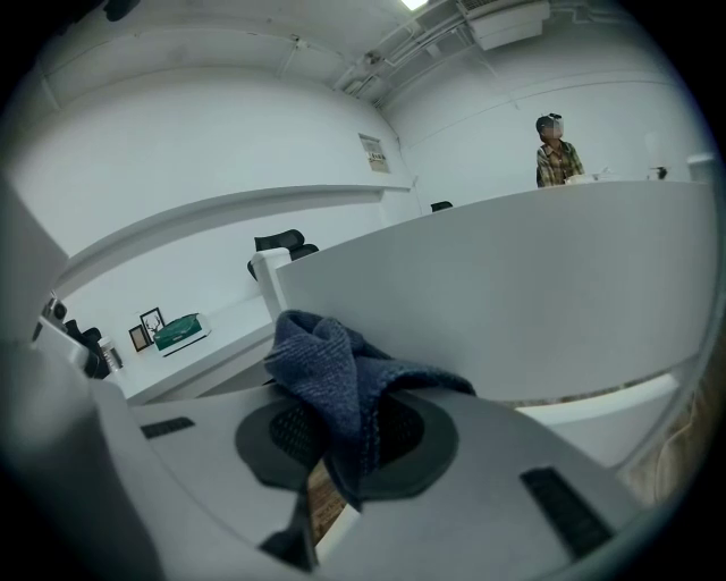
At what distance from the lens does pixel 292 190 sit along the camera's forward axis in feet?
4.15

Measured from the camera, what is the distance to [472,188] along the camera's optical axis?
5.850 feet

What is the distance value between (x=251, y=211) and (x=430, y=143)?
8.144 feet

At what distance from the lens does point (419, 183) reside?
225.4 cm

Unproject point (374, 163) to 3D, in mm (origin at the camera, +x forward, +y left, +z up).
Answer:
(1865, -249, 1597)

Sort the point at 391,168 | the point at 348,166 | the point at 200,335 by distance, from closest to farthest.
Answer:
the point at 200,335 < the point at 348,166 < the point at 391,168

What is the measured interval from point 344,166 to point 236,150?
1.02 m

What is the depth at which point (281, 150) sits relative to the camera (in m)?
1.13

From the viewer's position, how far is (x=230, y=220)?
41.39 inches

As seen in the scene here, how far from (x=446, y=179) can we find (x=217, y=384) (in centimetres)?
286.8

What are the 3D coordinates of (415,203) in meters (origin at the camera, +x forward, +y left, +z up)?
(2.377, -0.924, 1.334)

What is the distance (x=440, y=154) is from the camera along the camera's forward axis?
1.86 m

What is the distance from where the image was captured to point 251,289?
1.16m

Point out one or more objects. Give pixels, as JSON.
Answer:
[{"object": "cloth", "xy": [335, 373]}]

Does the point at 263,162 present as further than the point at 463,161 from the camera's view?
No

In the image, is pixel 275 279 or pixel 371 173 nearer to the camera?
pixel 275 279

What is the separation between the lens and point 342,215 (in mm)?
1695

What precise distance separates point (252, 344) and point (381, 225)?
2069 millimetres
